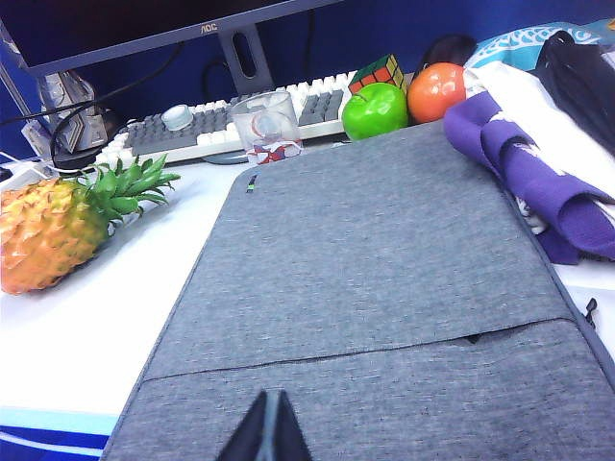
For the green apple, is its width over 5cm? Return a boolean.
true
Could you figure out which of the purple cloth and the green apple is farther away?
the green apple
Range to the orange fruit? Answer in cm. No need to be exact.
49cm
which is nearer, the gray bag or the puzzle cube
the gray bag
